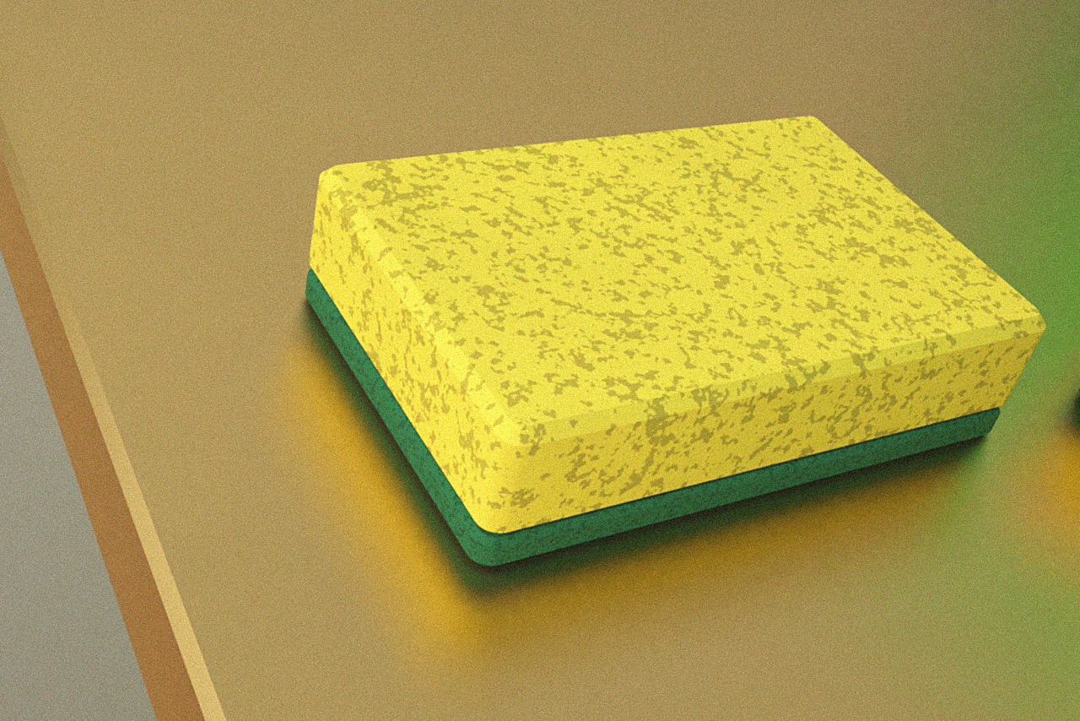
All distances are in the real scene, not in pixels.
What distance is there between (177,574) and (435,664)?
38 millimetres

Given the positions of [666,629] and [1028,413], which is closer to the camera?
[666,629]

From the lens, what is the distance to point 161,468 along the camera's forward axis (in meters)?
0.21

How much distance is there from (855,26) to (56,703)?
610 mm

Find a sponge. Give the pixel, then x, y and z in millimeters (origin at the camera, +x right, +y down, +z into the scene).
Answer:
(653,324), at (18, -6, 221)

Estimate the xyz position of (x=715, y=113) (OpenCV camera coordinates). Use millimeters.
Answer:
(42, -59, 342)

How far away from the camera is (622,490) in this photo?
21.5 centimetres

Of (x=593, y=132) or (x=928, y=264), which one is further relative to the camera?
(x=593, y=132)

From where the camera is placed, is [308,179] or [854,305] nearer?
[854,305]

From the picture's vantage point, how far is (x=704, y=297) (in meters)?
0.23

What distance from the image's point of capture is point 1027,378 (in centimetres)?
28.0

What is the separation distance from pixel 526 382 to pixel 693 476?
0.115 feet

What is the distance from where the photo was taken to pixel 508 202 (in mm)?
240

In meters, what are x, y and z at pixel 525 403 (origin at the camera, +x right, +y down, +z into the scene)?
(-0.002, 0.006, 0.200)

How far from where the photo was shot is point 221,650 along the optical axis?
0.19 meters

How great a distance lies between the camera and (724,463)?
0.735 feet

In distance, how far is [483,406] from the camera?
20.0 cm
